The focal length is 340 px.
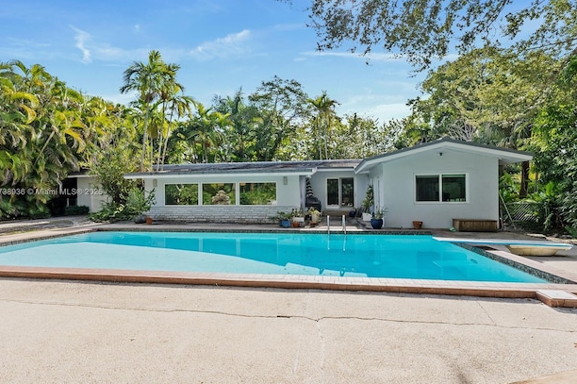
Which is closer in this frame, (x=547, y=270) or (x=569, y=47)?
(x=547, y=270)

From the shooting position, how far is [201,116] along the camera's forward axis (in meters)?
29.0

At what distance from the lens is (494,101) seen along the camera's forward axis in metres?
12.4

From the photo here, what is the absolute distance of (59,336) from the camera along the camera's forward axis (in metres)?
3.99

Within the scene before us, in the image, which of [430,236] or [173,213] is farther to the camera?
[173,213]

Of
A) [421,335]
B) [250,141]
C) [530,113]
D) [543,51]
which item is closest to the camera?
[421,335]

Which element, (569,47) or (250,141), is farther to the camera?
(250,141)

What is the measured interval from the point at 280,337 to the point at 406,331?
1520mm

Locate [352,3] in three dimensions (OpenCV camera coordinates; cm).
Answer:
(103, -305, 547)

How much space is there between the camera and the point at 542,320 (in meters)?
4.42

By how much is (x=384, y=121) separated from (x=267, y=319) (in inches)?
1366

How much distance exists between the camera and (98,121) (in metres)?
21.4

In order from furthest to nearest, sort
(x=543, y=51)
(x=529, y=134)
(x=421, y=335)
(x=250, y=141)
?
1. (x=250, y=141)
2. (x=529, y=134)
3. (x=543, y=51)
4. (x=421, y=335)

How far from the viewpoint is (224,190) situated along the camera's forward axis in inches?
680

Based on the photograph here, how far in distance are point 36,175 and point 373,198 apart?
1887 centimetres

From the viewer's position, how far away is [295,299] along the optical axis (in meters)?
5.29

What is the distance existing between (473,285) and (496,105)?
9.64 meters

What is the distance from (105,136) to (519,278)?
2351cm

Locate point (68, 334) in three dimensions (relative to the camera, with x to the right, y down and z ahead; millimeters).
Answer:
(-2671, 1726, 4041)

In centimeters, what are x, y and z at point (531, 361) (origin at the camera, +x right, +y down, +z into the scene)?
(239, 167, 335)

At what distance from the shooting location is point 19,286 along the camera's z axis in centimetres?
621

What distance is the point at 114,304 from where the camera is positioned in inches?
203

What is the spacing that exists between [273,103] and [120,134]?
14.2m
